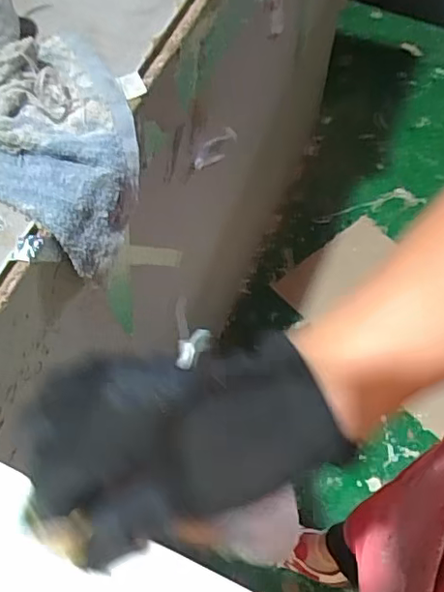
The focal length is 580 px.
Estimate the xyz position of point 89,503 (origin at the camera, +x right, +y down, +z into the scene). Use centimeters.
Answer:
(-5.3, 8.3, 22.0)

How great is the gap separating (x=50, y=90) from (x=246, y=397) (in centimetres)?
42.3

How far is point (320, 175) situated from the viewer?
1482 millimetres

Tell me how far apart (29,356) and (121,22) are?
1.104 ft

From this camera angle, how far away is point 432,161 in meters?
1.491

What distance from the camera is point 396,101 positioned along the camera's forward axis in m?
1.562

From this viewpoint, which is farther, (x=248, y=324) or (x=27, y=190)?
(x=248, y=324)

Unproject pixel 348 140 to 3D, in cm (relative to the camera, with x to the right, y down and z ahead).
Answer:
(31.2, -37.9, 152.0)

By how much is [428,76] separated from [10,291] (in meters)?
1.495

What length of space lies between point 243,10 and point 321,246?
71.4 cm

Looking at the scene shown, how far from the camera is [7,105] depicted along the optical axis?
490mm

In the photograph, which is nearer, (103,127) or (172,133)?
(103,127)

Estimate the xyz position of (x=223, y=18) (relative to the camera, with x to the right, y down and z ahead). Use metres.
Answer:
(0.000, -0.308, 0.694)

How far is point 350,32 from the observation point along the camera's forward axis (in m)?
1.677

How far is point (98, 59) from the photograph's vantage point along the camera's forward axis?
0.552 meters

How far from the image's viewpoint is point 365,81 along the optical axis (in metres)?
1.593

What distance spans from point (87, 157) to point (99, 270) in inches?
3.70

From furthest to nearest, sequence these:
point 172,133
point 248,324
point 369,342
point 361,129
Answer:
point 361,129, point 248,324, point 172,133, point 369,342

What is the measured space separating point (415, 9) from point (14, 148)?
1.749 meters

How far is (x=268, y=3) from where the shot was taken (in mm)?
800

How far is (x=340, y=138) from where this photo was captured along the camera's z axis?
1.525 metres

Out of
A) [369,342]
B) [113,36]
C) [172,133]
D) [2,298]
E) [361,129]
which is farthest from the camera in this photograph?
[361,129]

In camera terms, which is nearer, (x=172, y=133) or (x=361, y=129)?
(x=172, y=133)
